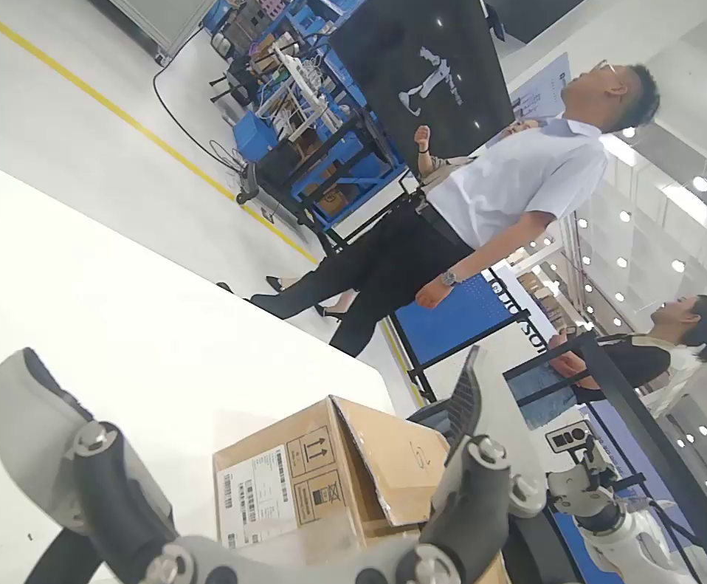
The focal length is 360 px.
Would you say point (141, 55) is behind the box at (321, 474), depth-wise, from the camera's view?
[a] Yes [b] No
[a] Yes

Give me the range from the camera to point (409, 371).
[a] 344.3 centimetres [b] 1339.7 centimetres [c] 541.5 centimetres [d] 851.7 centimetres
[a] 344.3 centimetres

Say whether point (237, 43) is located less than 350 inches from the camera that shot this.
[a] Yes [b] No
[a] Yes

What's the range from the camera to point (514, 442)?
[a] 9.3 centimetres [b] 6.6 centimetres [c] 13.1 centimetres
[a] 9.3 centimetres

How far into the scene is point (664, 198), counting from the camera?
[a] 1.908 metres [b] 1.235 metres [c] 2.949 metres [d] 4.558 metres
[d] 4.558 metres

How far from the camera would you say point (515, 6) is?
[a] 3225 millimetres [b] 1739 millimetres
[a] 3225 millimetres

